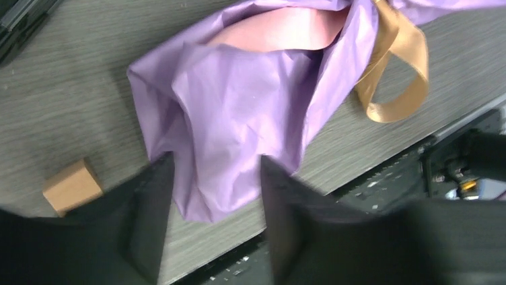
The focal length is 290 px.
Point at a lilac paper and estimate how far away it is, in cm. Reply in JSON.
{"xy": [233, 104], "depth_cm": 16.4}
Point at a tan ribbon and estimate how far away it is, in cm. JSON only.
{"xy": [400, 39], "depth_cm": 23.5}
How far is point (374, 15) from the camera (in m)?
0.21
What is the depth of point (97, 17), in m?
0.18
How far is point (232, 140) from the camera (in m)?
0.17
